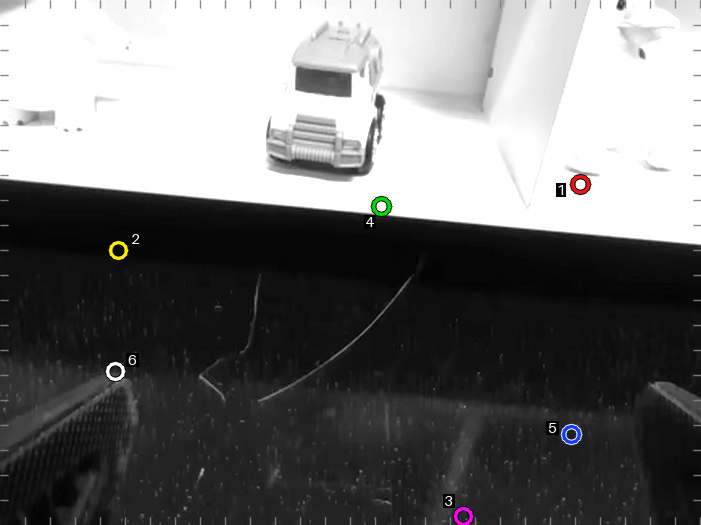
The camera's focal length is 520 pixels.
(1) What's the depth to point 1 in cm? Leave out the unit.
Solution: 33
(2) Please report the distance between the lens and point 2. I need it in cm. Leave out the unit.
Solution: 39
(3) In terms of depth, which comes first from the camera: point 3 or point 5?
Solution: point 3
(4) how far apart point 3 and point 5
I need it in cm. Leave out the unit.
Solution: 8
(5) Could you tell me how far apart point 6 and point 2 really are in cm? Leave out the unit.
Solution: 12
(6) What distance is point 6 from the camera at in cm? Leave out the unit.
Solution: 30
